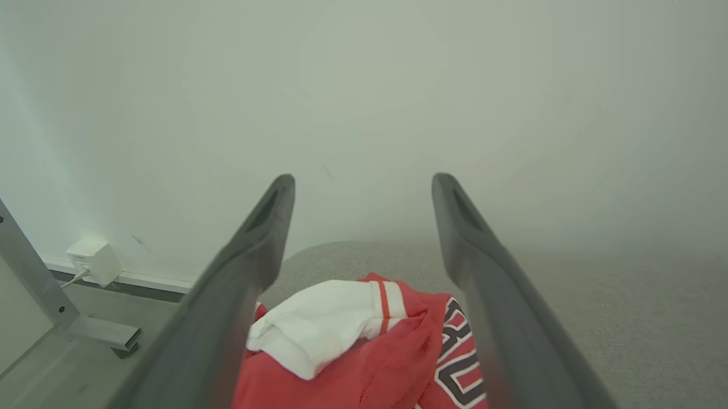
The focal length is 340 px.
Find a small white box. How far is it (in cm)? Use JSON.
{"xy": [93, 257], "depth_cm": 71.4}
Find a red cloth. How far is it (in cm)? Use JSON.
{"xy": [382, 381], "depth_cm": 17.6}
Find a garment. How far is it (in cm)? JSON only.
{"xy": [395, 350], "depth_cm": 18.6}
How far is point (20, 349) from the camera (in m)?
0.613
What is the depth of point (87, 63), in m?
0.541
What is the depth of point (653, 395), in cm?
22.1
